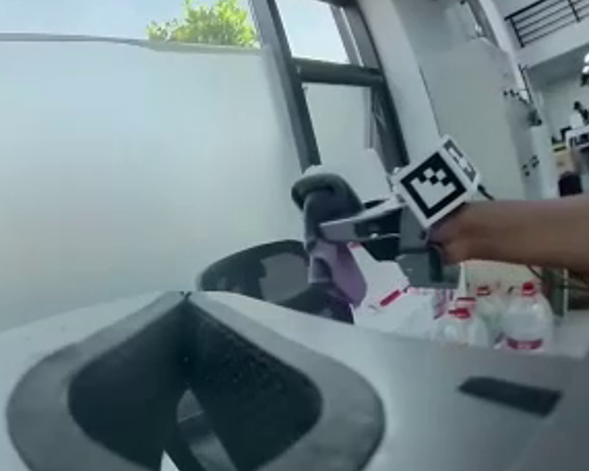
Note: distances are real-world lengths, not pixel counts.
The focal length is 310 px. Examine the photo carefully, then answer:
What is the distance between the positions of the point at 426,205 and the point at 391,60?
6.999 ft

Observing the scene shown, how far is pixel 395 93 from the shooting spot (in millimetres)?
2126

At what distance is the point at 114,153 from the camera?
1.014 meters

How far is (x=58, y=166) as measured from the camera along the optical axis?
2.873ft

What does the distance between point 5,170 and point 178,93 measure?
78.8cm

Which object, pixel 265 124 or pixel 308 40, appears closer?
pixel 265 124

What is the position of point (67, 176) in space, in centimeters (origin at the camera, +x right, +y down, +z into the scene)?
(-79.4, -16.8, 90.1)

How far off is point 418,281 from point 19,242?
112.3 cm

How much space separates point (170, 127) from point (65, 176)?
0.486 m

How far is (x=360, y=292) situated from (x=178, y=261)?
93.0 centimetres

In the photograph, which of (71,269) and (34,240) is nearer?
(34,240)

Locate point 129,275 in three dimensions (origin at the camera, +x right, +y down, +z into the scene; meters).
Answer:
(-0.598, 0.182, 1.095)

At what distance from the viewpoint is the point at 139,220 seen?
1.105m

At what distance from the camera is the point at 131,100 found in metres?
1.038

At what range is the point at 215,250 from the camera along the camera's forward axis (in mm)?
1345

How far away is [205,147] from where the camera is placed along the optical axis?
4.223 feet

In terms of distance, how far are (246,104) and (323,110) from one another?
0.553 metres

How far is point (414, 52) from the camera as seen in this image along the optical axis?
195.6cm

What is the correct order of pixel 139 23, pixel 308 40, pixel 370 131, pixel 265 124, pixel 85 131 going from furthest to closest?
pixel 370 131 → pixel 308 40 → pixel 265 124 → pixel 139 23 → pixel 85 131

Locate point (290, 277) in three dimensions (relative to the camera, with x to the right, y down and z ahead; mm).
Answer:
(-7, 84, 662)

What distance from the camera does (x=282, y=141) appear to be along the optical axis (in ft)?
5.213

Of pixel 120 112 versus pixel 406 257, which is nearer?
pixel 406 257

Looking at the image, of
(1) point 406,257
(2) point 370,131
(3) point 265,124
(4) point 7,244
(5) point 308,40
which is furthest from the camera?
(2) point 370,131
